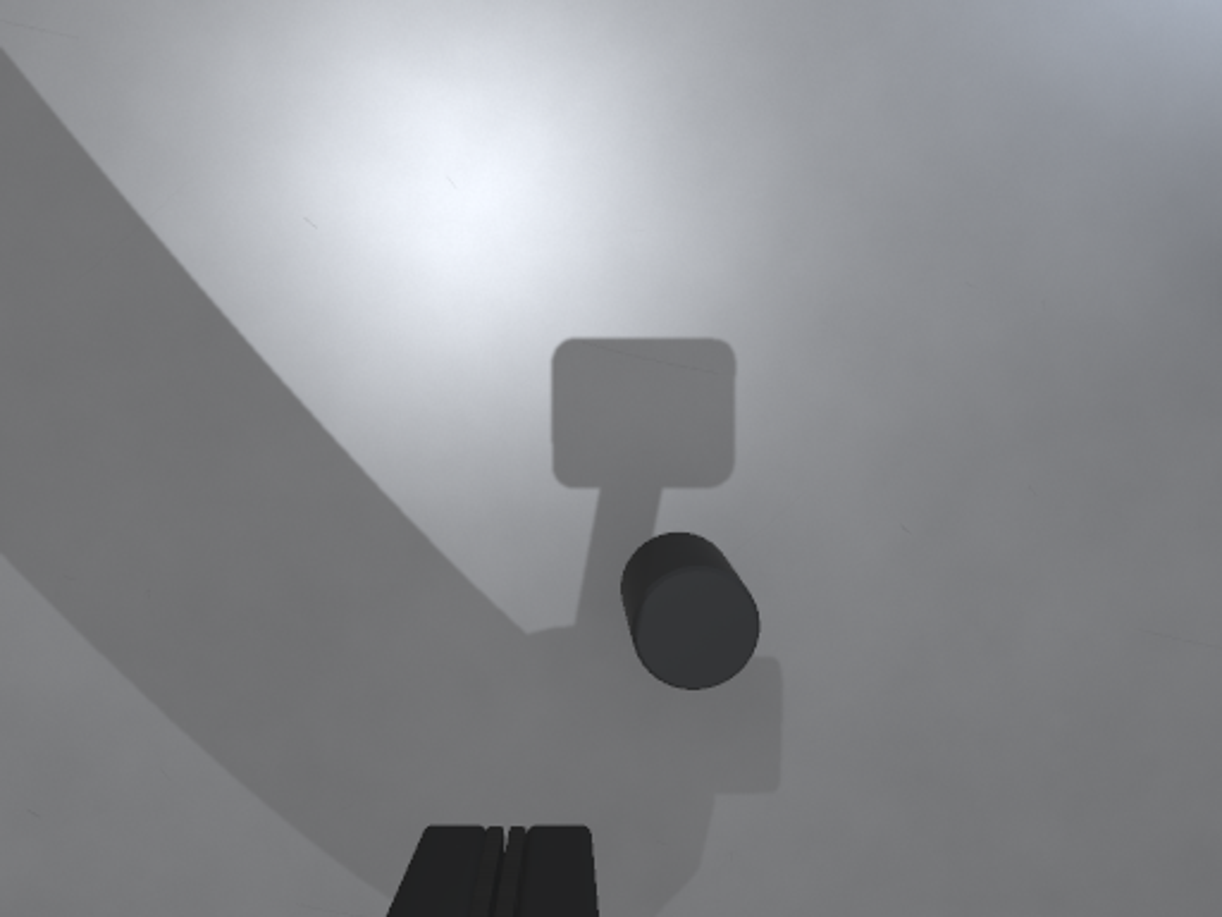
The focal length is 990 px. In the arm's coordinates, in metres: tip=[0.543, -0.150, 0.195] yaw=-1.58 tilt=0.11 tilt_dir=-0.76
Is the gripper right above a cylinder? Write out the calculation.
Cylinder: at (688, 612)
Where the gripper would land: (525, 587)
Offset right in the picture ~ 0.040 m
Offset up in the picture ~ 0.004 m
Picture right, in the arm's axes = (cos(yaw), sin(yaw)) = (cos(-1.58), sin(-1.58)) = (-0.009, -1.000)
Picture up, in the arm's axes = (-sin(yaw), cos(yaw)) = (1.000, -0.009)
Move = offset right * picture right + offset up * picture up = 0.040 * (-0.009, -1.000) + 0.004 * (1.000, -0.009) = (0.004, -0.040) m
Goal = tip + move = (0.543, -0.150) + (0.004, -0.040) = (0.547, -0.190) m
Distance to move = sqrt(0.004**2 + (-0.040)**2) = 0.040 m
Lined up (within 0.02 m)? 0.040 >= 0.02, so no
